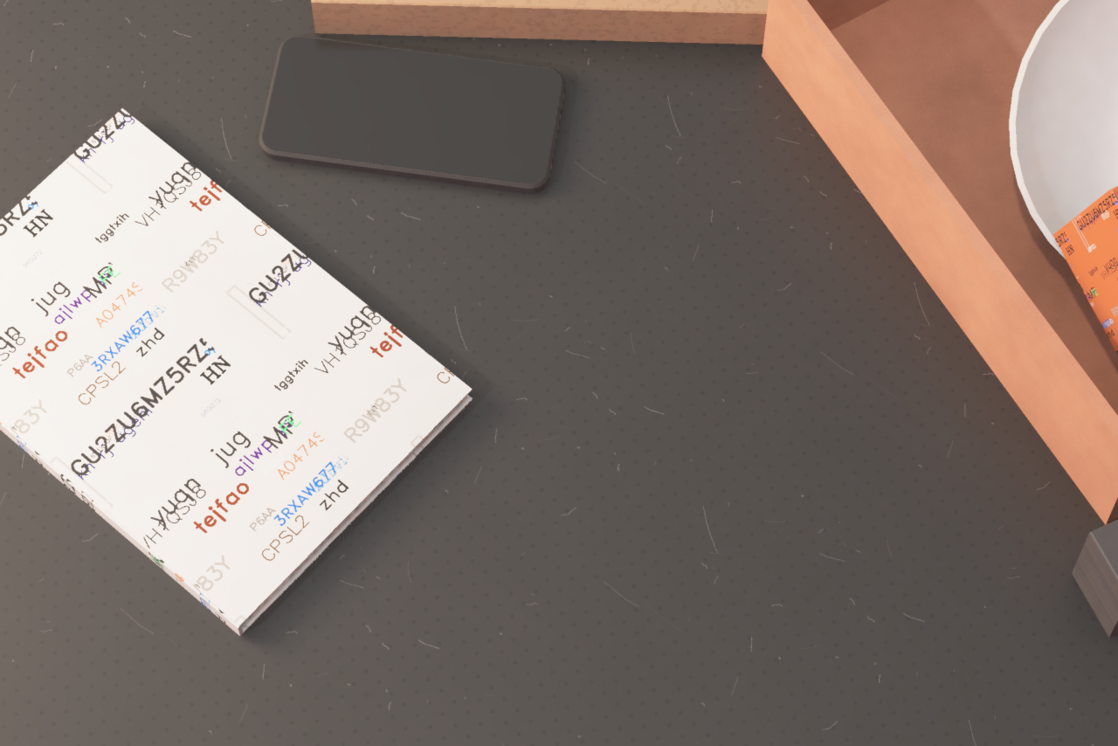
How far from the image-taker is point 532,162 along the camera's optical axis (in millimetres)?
1451

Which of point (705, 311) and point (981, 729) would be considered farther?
point (705, 311)

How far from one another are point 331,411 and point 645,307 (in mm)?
162

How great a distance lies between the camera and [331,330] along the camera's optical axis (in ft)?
4.615

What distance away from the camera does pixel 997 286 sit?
4.439ft

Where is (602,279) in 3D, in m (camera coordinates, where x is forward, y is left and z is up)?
(1.432, -0.021, 0.046)

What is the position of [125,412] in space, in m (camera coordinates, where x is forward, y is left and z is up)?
(1.388, 0.206, -0.019)

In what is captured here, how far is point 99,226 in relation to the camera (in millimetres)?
1431

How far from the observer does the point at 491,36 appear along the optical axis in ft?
4.886

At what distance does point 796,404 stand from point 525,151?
0.187 meters

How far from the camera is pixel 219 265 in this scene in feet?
4.665

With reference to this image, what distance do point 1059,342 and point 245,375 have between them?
0.383m

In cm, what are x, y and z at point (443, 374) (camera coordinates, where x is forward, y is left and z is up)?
(139.7, 5.5, -0.1)

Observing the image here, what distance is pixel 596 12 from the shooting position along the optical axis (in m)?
1.466

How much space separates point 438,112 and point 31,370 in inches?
9.47

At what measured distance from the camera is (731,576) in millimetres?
1365

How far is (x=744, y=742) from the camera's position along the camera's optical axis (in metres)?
1.330

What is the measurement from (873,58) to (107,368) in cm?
41.6

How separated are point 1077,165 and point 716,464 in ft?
0.740
